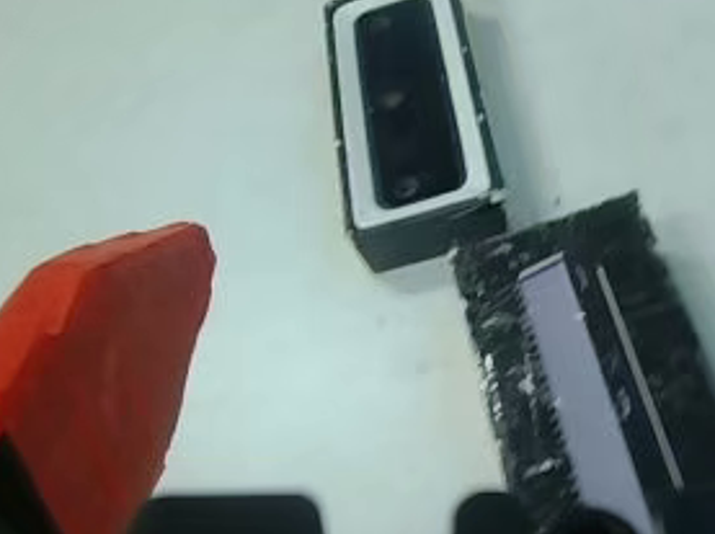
If I'm looking through this camera, how far away is the point at column 533, row 45? Use cm. -> The camera is 27.5 cm from the point at column 533, row 45.
From the camera, how far is the point at column 16, row 89? Use cm. -> 37.6 cm from the camera.
Estimate how far from the lens the point at column 576, row 473 is. Use cm. -> It's roughly 16.8 cm from the lens.
Which one is closer up, the point at column 277, row 514 or the point at column 514, row 119? -> The point at column 277, row 514.
So how far is the point at column 514, row 119 from the point at column 280, row 269? Use cm. -> Somewhere around 9.3 cm.
